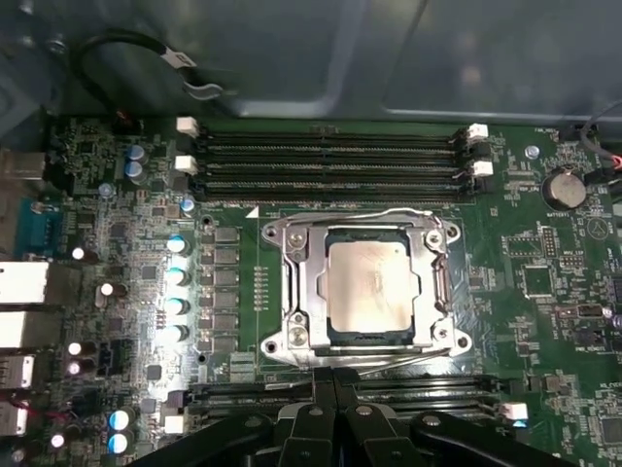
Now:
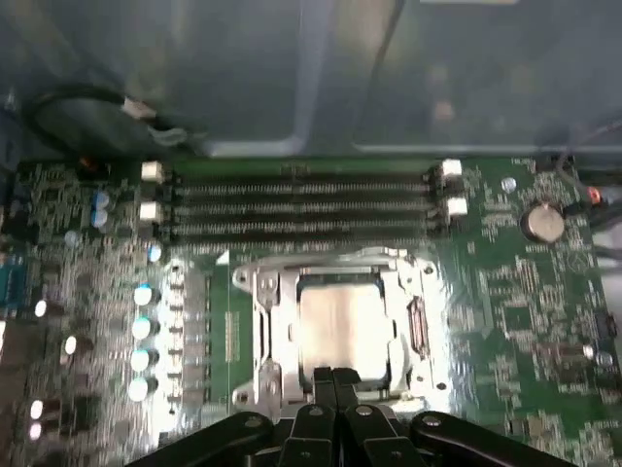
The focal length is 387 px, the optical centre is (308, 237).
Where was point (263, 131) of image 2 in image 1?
[296, 90]
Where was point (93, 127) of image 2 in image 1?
[132, 78]
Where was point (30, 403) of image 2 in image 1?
[67, 345]
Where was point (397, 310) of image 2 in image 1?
[421, 268]
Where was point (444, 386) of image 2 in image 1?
[466, 342]
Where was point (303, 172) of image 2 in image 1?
[332, 133]
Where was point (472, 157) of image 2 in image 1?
[496, 124]
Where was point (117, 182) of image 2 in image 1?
[149, 137]
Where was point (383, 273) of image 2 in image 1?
[409, 232]
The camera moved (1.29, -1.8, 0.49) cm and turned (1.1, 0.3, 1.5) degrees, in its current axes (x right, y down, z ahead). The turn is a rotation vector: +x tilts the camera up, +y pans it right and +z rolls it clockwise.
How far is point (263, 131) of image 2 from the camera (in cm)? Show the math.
Same point in image 1: (296, 90)
Lens distortion: small
With the camera's turn undone = (296, 90) rotated by (-1.1, -0.3, -1.5) degrees = (290, 99)
Parallax in y = 99 - 131 = -32 px
Pixels from centre = 99 - 237 = -138 px
Depth = (focal length * move down - pixels from centre * move ahead) / parallax = (387 * (-1.8) - (-138) * 0.49) / (-32) = (-696.6 - (-67.62)) / (-32) = -628.98 / (-32) = 19.7 cm
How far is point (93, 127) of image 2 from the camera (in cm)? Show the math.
Same point in image 1: (132, 78)
Lens distortion: small
With the camera's turn undone = (132, 78) rotated by (-1.1, -0.3, -1.5) degrees = (127, 91)
Parallax in y = 91 - 127 = -36 px
Pixels from centre = 91 - 237 = -146 px
Depth = (focal length * move down - pixels from centre * move ahead) / parallax = (387 * (-1.8) - (-146) * 0.49) / (-36) = (-696.6 - (-71.54)) / (-36) = -625.06 / (-36) = 17.4 cm
